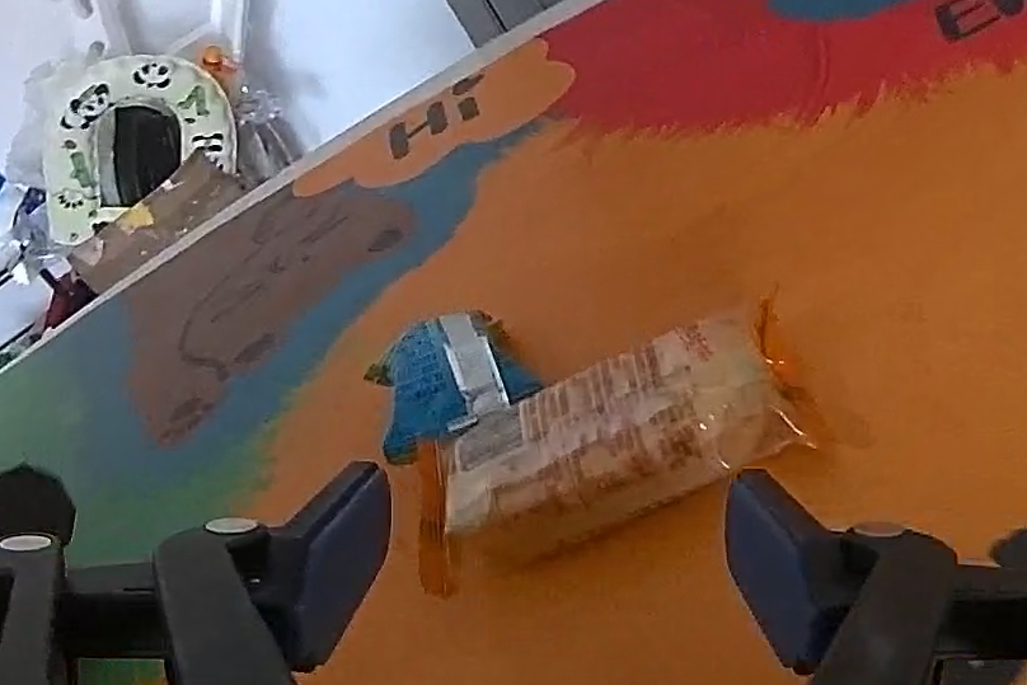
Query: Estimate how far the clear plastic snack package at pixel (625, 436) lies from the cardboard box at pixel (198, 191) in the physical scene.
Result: 1591 millimeters.
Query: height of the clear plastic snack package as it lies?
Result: 27 millimeters.
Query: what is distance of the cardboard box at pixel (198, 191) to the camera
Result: 1652 millimeters.
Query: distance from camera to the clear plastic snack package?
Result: 216 millimeters.
